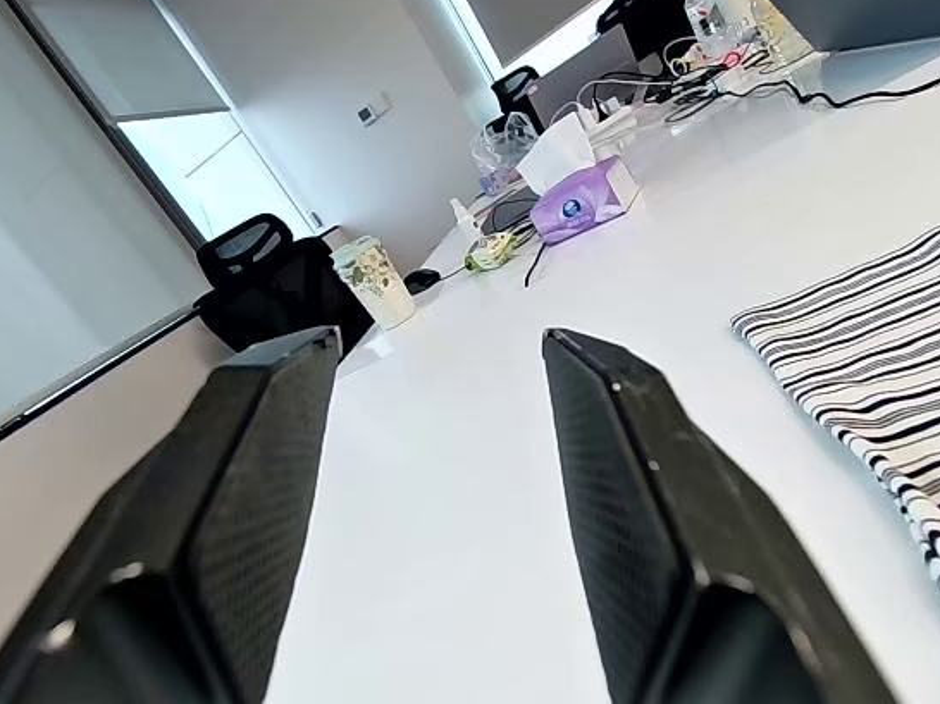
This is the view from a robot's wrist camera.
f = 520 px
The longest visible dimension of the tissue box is 14.5 centimetres.
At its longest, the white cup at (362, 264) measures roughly 14.9 centimetres.
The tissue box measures 7.6 centimetres across.
